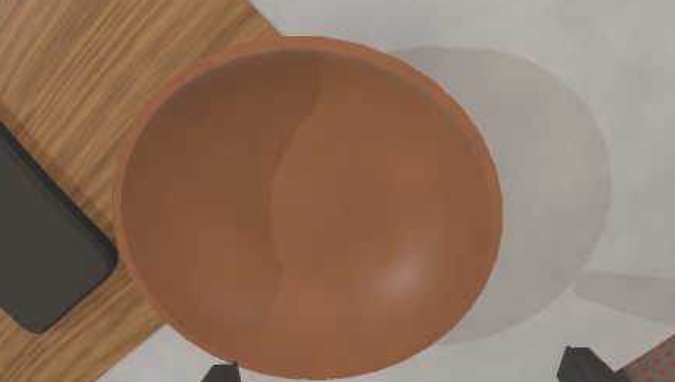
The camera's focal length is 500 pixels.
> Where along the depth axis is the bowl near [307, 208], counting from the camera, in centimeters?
15.6 cm
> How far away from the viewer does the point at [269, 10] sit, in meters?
0.134 m
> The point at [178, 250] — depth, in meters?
0.151 m
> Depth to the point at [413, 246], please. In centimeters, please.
15.7 cm
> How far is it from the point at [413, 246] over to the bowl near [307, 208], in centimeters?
3.5 cm
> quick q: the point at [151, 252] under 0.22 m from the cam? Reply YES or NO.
YES
